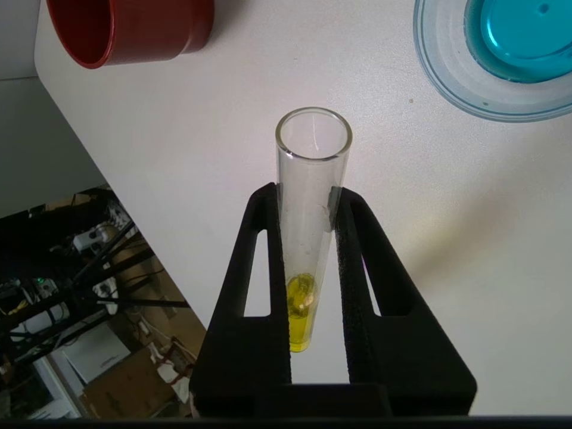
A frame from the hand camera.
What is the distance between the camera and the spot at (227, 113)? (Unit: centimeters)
Estimated at 32.1 cm.
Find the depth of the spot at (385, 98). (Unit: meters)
About 0.237 m.
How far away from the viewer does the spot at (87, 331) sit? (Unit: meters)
Its depth is about 2.508 m.
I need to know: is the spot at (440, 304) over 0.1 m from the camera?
Yep.
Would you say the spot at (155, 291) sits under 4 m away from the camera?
Yep.
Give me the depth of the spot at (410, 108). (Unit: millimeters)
Roughly 231 mm.
